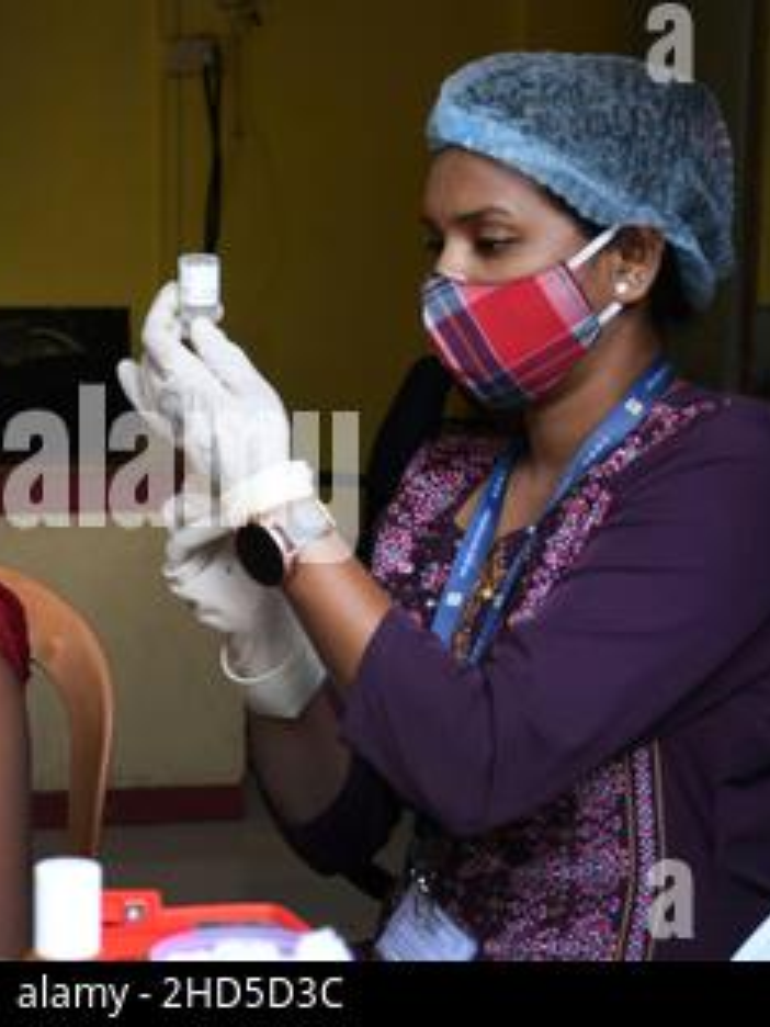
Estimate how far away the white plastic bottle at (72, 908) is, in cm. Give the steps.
Edges: (68, 856), (68, 961)
Real size ≈ 5.3 cm
Apparent size = 961 − 856 = 105 px
Focal length ≈ 1670 px
Depth = focal length × real size / apparent size = 1670 × 5.3 / 105 = 84.3 cm
